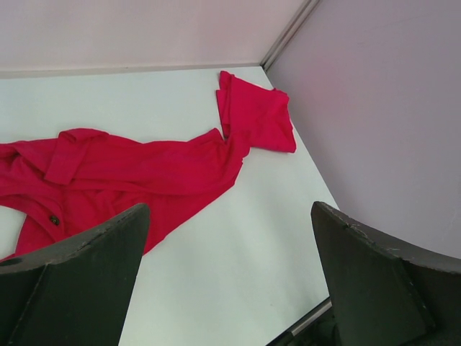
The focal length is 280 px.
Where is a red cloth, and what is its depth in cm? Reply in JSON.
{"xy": [73, 180], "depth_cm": 53.2}
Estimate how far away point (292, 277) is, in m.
0.667
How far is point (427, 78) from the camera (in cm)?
61.2
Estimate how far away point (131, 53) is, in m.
0.687
